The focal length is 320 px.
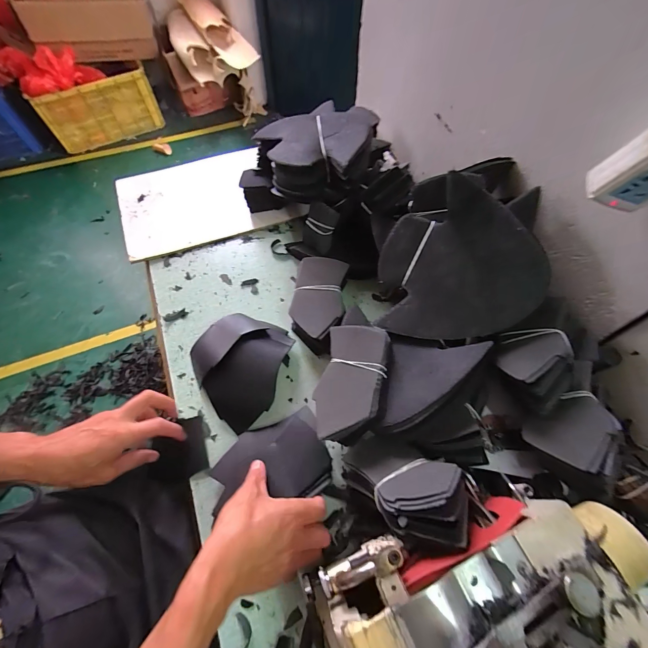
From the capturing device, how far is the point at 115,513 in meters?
0.37

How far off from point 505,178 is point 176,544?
24.72 inches

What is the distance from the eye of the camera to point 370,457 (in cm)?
38.4

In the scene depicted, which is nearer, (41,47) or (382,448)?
(382,448)

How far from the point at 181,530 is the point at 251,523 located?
0.15m

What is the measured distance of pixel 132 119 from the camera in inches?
65.55

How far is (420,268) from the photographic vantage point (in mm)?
415

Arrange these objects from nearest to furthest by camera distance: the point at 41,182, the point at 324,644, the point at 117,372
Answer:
the point at 324,644 → the point at 117,372 → the point at 41,182

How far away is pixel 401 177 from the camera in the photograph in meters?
0.45

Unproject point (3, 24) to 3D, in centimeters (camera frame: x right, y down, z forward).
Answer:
(-134.4, -125.7, 134.7)

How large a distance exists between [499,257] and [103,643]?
543 mm

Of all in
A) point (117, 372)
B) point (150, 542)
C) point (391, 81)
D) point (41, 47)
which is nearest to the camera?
point (150, 542)

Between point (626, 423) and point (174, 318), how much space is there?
641mm

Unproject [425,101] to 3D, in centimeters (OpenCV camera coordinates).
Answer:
(20.8, -45.8, 66.1)

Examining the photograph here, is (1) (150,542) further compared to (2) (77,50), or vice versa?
(2) (77,50)

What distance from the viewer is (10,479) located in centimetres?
32.2

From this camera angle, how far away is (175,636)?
0.24 m

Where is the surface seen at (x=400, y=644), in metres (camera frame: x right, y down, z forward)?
(0.055, 0.232, 0.232)

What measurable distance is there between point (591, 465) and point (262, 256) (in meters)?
0.51

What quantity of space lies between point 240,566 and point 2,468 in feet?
0.85

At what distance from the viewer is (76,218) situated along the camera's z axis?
1.54m

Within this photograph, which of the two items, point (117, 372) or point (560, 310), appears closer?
point (560, 310)

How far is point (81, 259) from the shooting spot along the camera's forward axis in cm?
149.7
